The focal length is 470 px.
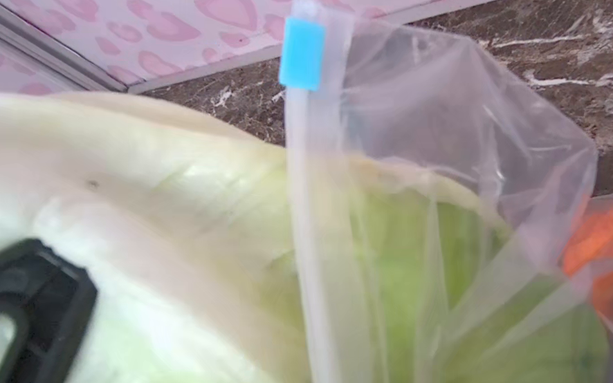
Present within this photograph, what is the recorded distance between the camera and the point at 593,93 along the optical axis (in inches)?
13.14

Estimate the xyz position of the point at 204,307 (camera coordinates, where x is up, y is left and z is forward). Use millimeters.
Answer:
(-21, 18, 99)

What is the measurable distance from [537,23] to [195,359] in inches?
16.22

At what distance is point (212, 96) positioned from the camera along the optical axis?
0.650 metres

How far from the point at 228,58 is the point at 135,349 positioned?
599mm

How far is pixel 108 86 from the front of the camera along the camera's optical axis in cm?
80.0

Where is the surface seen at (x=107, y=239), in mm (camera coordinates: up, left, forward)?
(-9, 36, 104)

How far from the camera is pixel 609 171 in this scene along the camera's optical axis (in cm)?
30.6

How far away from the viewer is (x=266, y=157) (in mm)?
120

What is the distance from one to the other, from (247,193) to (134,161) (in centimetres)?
2.5

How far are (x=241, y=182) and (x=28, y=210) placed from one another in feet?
0.126

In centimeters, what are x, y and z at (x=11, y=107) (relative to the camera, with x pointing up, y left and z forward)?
(1.8, 6.3, 12.6)

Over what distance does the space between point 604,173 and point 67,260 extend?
337 mm

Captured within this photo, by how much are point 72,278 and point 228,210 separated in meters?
0.030

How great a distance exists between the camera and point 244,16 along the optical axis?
0.608 meters

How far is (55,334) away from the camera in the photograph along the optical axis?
101 mm

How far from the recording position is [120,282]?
0.332 feet

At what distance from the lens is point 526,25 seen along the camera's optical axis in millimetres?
397
